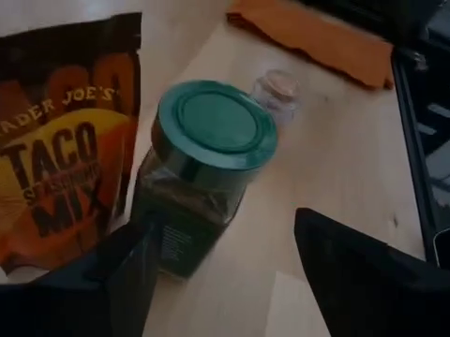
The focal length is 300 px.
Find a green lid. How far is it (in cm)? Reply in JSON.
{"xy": [203, 139], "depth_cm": 10.9}
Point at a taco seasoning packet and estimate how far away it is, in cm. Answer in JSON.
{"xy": [20, 102], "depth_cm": 9.7}
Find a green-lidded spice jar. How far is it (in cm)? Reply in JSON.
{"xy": [234, 131], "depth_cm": 11.6}
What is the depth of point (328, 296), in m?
0.085
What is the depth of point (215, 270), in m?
0.204
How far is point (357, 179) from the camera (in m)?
0.301
